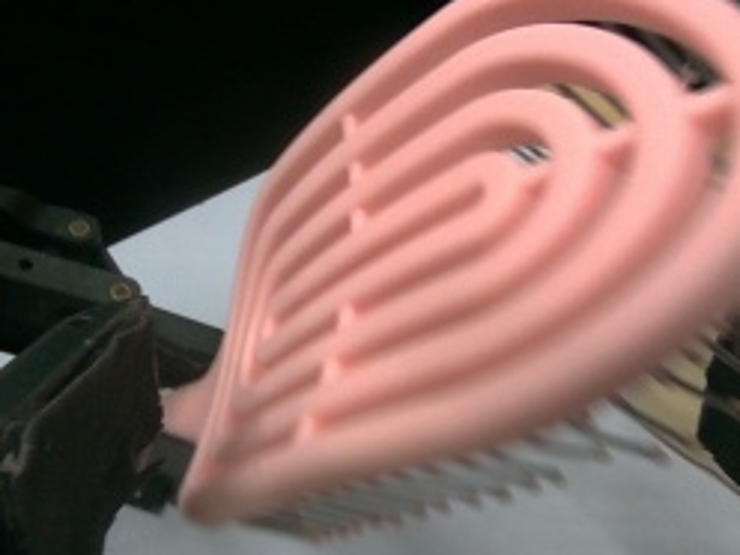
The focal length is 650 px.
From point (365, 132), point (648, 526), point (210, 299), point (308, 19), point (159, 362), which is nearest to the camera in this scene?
point (365, 132)

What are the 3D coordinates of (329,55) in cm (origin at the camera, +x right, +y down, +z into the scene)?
(-7.4, -40.1, 118.3)

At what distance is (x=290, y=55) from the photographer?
1144 mm

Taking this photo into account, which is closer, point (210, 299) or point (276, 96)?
point (210, 299)

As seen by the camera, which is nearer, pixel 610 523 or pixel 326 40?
pixel 610 523

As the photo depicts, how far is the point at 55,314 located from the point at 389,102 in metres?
0.108

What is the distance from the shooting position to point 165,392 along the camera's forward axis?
16.1 cm

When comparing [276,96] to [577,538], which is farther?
[276,96]

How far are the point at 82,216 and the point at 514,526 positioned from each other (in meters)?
0.184

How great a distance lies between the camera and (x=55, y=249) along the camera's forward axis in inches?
6.46

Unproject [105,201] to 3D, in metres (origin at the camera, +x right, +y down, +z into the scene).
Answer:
(-0.445, -0.128, 1.089)

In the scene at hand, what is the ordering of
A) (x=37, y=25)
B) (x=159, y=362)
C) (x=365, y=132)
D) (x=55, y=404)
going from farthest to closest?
(x=37, y=25) > (x=159, y=362) > (x=365, y=132) > (x=55, y=404)

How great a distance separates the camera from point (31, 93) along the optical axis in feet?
3.130

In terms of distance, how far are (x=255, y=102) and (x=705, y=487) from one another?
1.042 metres

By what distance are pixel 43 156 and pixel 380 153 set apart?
1.048m

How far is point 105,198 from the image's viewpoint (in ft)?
3.568

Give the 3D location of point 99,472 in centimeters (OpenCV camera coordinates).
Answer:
(-3.2, 2.3, 7.4)

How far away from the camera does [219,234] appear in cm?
43.6

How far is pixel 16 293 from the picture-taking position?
0.516ft

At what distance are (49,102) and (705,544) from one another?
3.356 ft

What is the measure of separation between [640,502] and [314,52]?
3.482ft

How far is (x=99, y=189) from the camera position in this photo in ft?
3.531

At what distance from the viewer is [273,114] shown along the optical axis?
1.178 metres
